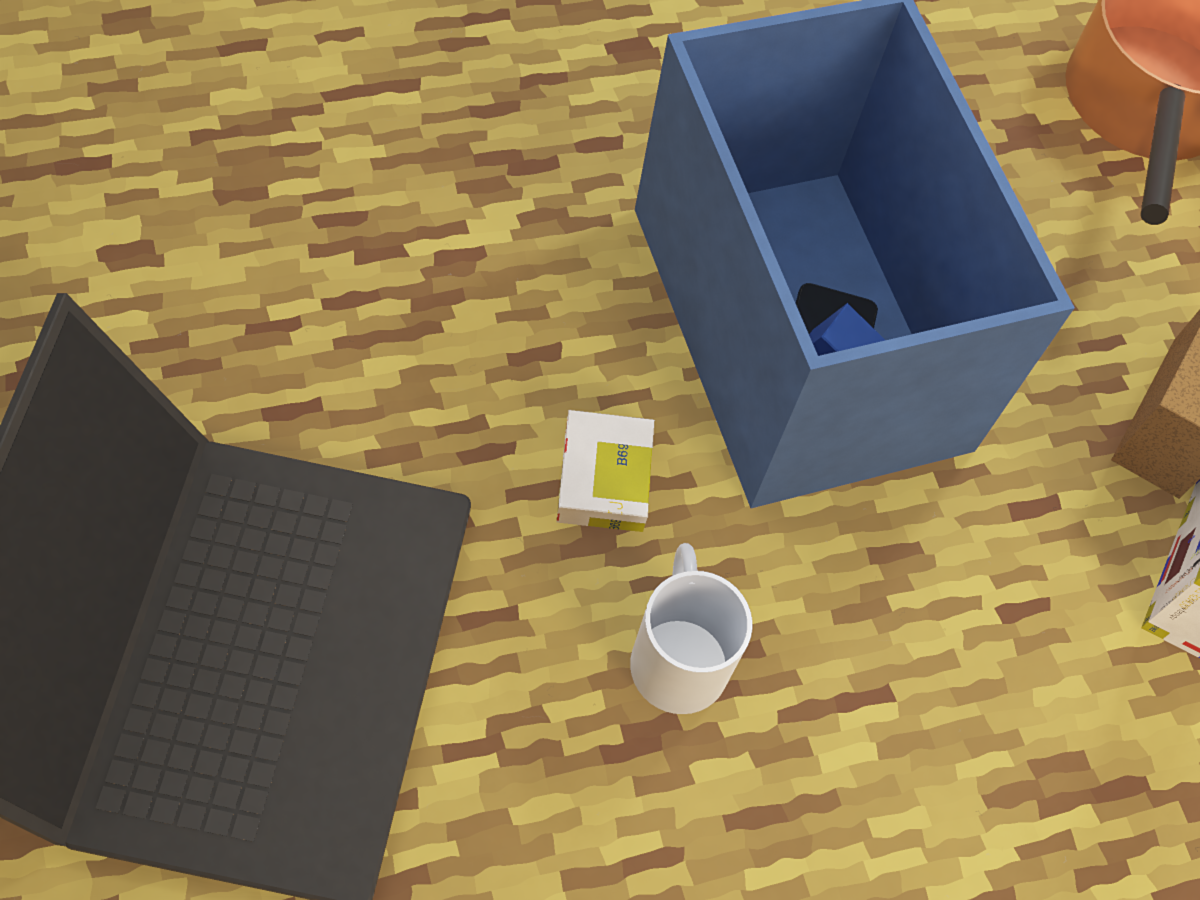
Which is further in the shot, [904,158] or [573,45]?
[573,45]

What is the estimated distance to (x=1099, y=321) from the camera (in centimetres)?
130.5

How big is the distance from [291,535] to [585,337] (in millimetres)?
297

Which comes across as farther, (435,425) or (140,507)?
(435,425)

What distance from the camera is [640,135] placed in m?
1.352

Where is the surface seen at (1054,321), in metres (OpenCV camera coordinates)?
(0.319, -0.090, 1.048)

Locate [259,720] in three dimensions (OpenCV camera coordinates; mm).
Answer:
(-242, 193, 1062)

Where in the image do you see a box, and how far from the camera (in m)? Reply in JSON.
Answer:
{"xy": [606, 471], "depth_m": 1.160}

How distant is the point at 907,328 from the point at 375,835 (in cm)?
61.2

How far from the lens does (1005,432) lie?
1245 millimetres

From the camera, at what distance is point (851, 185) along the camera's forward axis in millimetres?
1325

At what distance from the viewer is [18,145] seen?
50.54 inches

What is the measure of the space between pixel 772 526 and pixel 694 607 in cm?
11.6

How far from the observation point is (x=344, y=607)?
1.107m

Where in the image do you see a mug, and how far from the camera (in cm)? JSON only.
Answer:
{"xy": [690, 636], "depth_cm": 113.1}

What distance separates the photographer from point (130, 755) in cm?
104.2

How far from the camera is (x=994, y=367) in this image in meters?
1.088

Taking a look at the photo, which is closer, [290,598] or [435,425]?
[290,598]

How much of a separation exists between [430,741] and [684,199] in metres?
0.459
